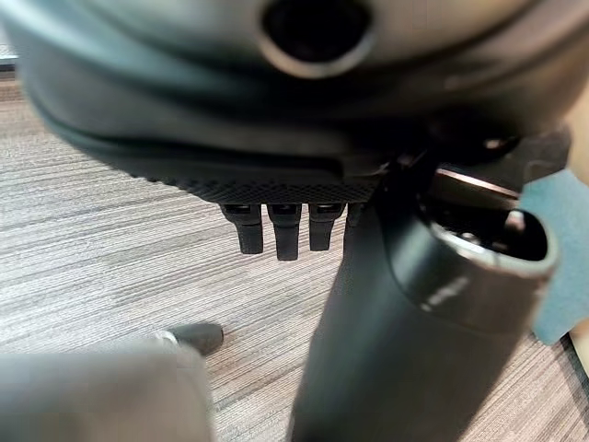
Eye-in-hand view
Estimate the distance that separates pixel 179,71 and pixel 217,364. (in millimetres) Approx. 585 millimetres.
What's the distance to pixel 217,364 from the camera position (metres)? Approx. 0.536 metres.
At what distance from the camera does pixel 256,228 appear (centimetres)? Approx. 13.9 centimetres.
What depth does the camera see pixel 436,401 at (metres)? Approx. 0.070 metres.
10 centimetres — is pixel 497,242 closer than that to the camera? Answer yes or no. Yes.
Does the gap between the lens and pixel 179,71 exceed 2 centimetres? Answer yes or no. Yes.
